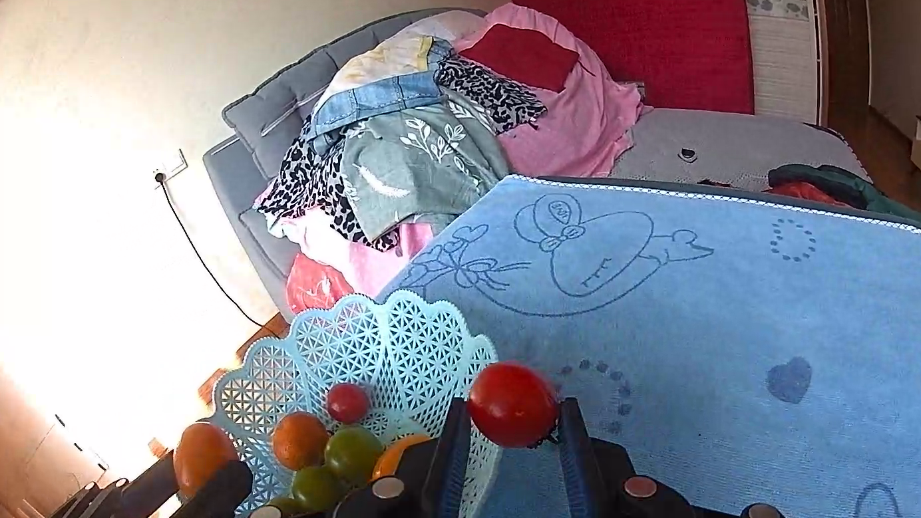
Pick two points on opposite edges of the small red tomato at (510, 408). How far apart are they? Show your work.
Actual span ~ 2.4 cm
Edges: (494, 442), (530, 369)
Apparent span = sqrt((530 - 494)**2 + (442 - 369)**2) = 81 px
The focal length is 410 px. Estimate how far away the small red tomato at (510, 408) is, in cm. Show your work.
Distance = focal length * actual span / apparent span = 410 * 2.4 / 81 = 12.1 cm
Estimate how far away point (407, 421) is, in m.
0.245
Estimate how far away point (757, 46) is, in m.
2.073
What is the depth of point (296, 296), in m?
1.344
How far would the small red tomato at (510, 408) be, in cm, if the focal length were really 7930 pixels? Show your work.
Distance = focal length * actual span / apparent span = 7930 * 2.4 / 81 = 235.0 cm
